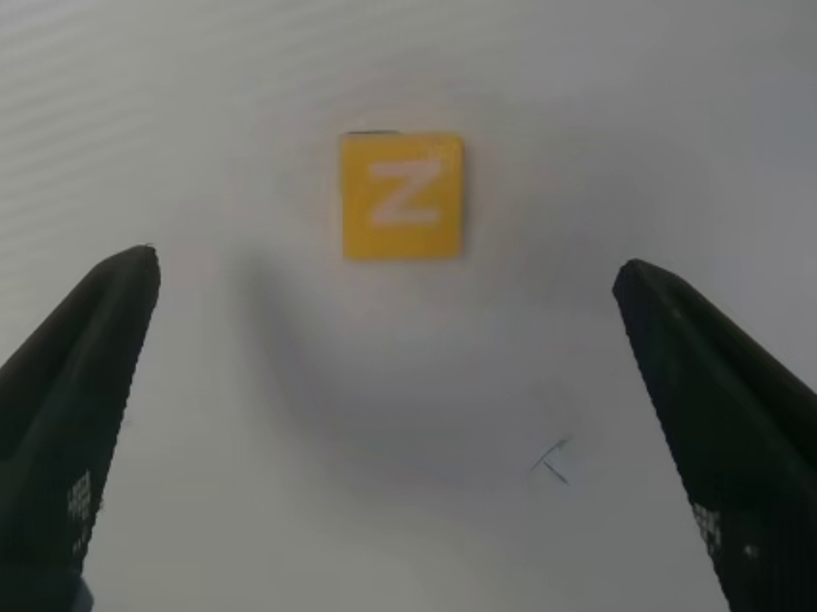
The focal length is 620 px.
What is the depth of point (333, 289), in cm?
17.6
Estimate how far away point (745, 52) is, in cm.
15.8
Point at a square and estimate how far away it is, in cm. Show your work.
Position in the image: (400, 169)
Edges: (401, 134), (401, 259)
Size in pixels = 259 - 134 = 125 px
True size ≈ 3.0 cm
Distance from the camera = focal length × true size / size in pixels = 620 × 3.0 / 125 = 14.9 cm
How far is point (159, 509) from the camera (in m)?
0.200
